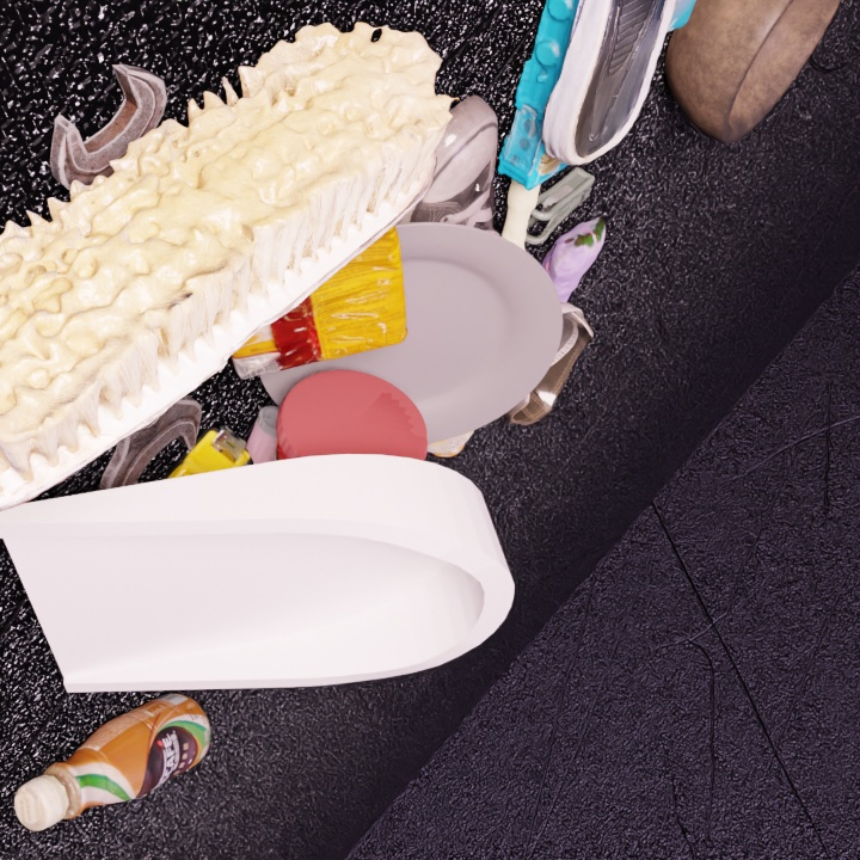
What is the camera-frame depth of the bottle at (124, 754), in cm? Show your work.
Edges: (19, 820), (203, 711)
Actual span parallel to the image plane ≈ 15.5 cm
Span in pixels = sqrt((203 - 19)^2 + (820 - 711)^2) = 214 px
Focal length ≈ 1100 px
Depth = focal length * actual span / span in pixels = 1100 * 15.5 / 214 = 79.7 cm
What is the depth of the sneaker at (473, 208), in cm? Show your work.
Edges: (439, 143), (554, 404)
Actual span parallel to the image plane ≈ 17.6 cm
Span in pixels = sqrt((554 - 439)^2 + (404 - 143)^2) = 285 px
Depth = focal length * actual span / span in pixels = 1100 * 17.6 / 285 = 67.9 cm
